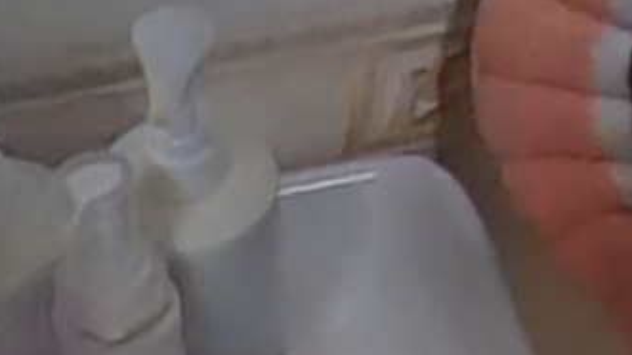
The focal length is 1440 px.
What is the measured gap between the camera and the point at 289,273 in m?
0.620

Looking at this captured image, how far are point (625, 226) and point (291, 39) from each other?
172 millimetres

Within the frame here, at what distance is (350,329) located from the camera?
24.27 inches

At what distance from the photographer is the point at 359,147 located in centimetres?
68.7

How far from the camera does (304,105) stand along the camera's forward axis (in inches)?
25.96

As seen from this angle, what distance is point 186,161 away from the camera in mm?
515

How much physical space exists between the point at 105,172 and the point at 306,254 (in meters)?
0.175

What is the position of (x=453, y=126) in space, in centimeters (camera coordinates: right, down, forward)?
(6.6, -2.4, 68.4)

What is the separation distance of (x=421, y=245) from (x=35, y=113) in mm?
179

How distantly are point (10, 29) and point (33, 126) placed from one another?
45 mm

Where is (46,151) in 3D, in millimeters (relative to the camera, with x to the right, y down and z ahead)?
(-120, -12, 647)

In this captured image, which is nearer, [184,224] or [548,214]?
[184,224]

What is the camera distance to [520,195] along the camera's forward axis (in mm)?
643

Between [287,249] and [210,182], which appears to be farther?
[287,249]

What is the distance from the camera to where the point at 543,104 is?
2.045 feet

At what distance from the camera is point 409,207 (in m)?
0.658

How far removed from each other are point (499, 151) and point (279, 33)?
11.4cm

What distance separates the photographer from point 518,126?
2.094ft

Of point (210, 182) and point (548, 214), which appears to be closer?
point (210, 182)

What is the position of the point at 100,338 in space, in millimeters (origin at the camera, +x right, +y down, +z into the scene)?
(-75, 56, 501)

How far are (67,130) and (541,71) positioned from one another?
0.209 m
